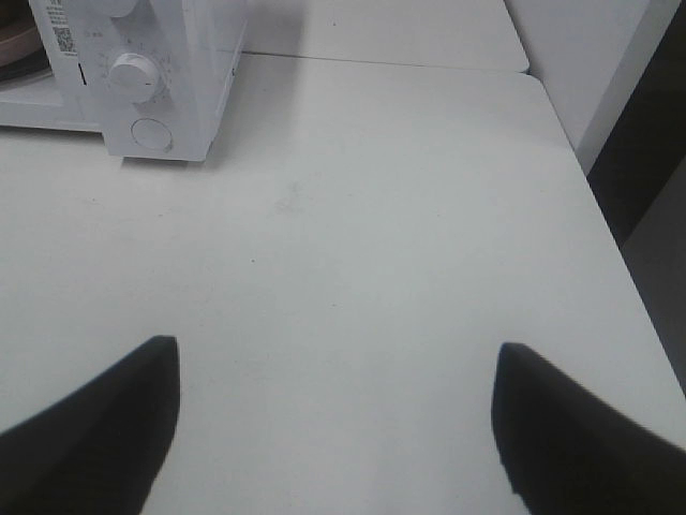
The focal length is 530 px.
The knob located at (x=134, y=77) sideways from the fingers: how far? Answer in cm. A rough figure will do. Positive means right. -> -16
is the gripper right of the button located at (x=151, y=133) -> yes
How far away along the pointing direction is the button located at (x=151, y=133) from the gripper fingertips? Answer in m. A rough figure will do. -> 0.40
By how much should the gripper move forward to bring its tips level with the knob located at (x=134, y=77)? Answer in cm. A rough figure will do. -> 36
